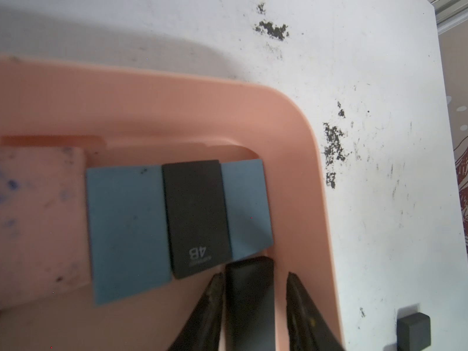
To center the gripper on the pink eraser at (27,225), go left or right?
left
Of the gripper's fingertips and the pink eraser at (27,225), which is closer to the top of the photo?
the pink eraser at (27,225)
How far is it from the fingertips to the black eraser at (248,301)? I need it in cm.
1
